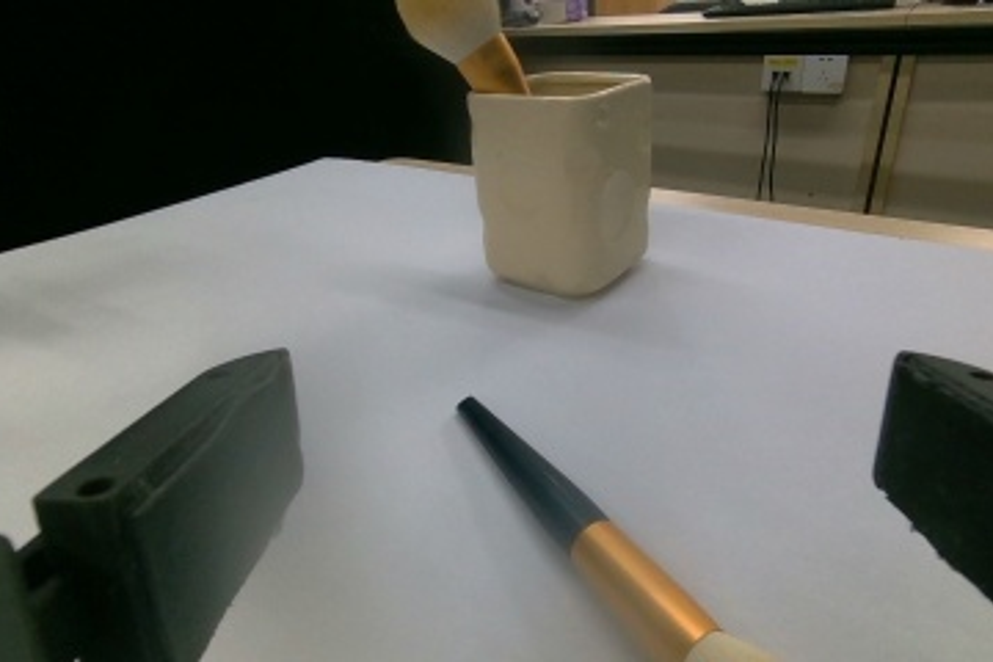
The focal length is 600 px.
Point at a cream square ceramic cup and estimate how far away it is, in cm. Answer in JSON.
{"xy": [558, 139], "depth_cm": 28.9}
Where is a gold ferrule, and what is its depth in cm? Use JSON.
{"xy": [660, 613], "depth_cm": 14.6}
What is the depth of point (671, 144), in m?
1.523
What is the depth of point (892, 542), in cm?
18.0
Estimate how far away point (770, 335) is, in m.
0.289
